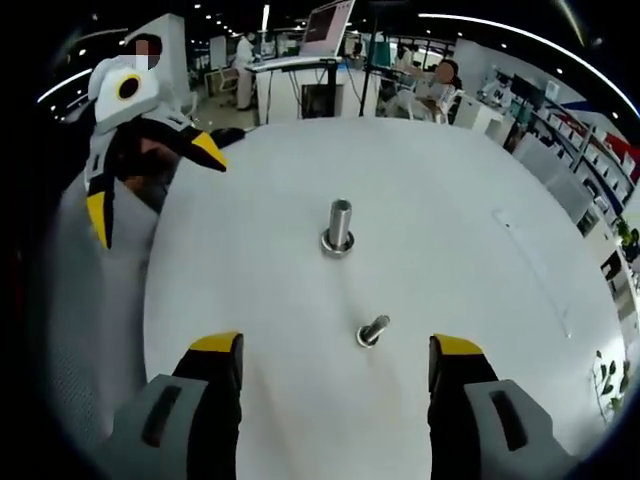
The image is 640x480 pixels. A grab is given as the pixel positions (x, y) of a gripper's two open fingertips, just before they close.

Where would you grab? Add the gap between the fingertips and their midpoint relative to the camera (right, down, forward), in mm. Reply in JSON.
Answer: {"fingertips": [[345, 348], [396, 313]], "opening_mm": 52, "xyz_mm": [36, 68, 156]}

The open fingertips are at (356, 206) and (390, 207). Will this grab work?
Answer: No

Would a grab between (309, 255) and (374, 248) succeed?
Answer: No

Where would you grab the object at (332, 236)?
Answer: [[318, 226], [358, 232]]

